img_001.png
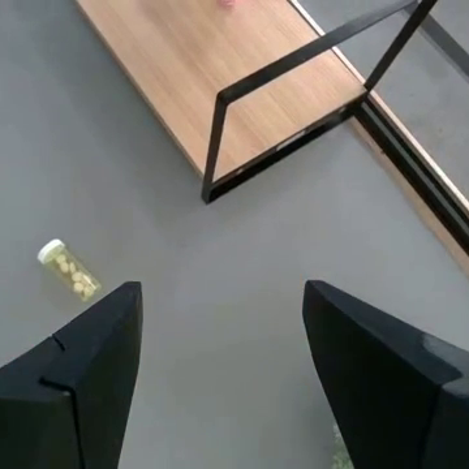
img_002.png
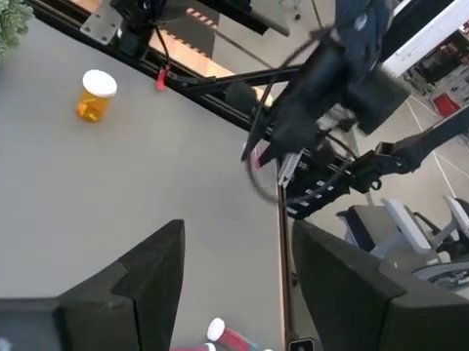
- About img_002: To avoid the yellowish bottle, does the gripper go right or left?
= right
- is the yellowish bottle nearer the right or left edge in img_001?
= left
